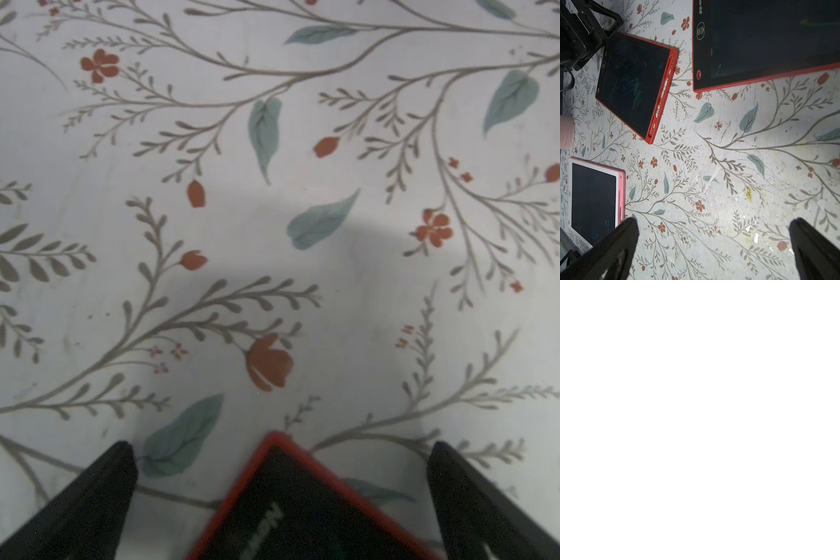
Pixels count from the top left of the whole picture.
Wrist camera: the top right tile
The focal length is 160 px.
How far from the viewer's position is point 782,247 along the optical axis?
0.479 feet

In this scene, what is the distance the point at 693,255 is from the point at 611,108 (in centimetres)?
29.5

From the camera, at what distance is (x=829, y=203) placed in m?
0.123

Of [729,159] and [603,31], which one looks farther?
[603,31]

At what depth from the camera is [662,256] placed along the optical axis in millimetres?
253

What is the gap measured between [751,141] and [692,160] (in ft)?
0.284

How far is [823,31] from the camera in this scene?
0.122 m

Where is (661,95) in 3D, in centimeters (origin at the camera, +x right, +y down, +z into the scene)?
(-5.8, -6.4, 25.0)

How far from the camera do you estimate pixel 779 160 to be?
148 mm

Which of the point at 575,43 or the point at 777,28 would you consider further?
the point at 575,43

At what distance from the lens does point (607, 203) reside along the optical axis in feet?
1.139

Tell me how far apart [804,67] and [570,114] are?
58.4cm

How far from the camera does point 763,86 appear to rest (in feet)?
0.513

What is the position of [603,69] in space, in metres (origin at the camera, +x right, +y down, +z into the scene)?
(-0.207, -0.144, 0.364)

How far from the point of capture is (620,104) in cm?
32.1

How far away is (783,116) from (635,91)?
251 millimetres
